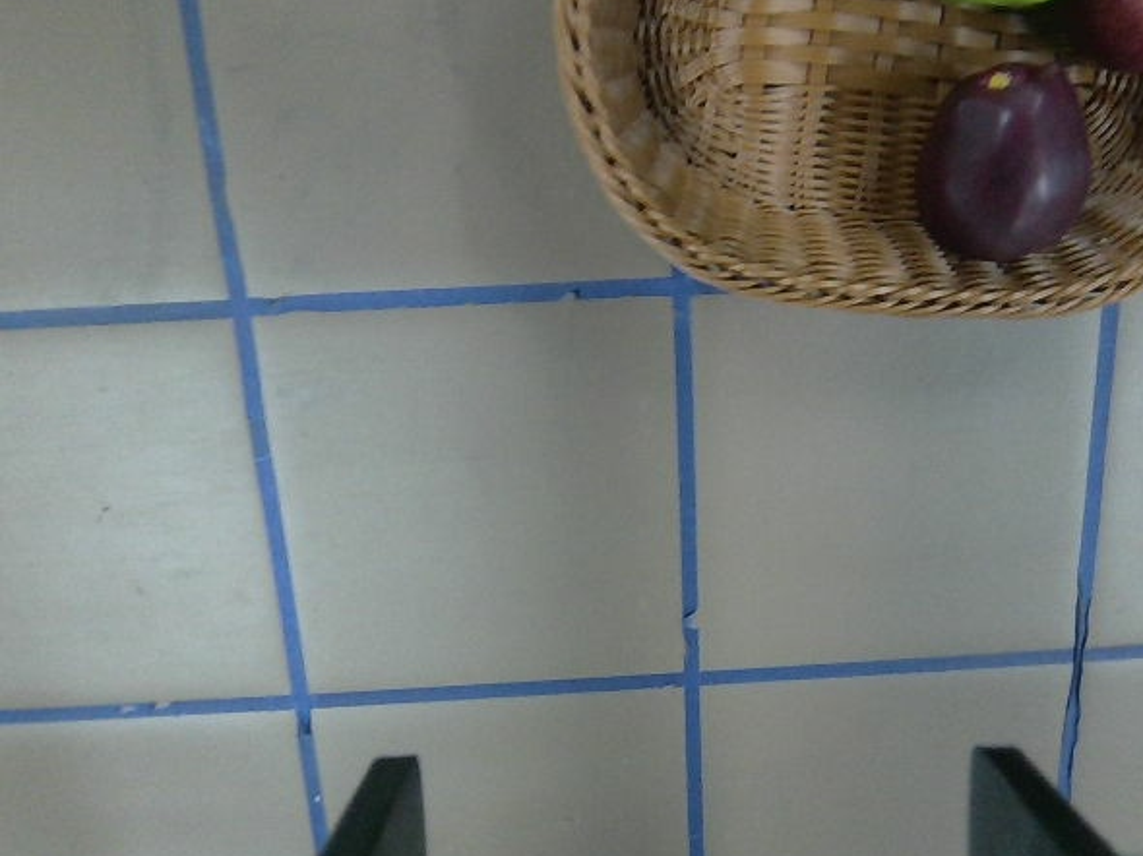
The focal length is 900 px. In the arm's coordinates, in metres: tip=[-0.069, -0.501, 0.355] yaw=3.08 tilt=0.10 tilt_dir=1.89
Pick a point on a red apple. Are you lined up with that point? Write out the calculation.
Red apple: pixel (1138, 26)
Where the gripper would land: (625, 428)
Gap right in the picture ≈ 0.225 m
Gap up in the picture ≈ 0.187 m
Picture right, in the arm's axes = (cos(yaw), sin(yaw)) = (cos(3.08), sin(3.08)) = (-0.998, 0.062)
Picture up, in the arm's axes = (-sin(yaw), cos(yaw)) = (-0.062, -0.998)
Move = gap right × picture right + gap up × picture up = 0.225 × (-0.998, 0.062) + 0.187 × (-0.062, -0.998) = (-0.236, -0.173) m
New position = tip + move = (-0.069, -0.501) + (-0.236, -0.173) = (-0.305, -0.674) m
Length of the move = √((-0.236)² + (-0.173)²) = 0.293 m
Lined up (within 0.02 m)? 0.293 ≥ 0.02, so no
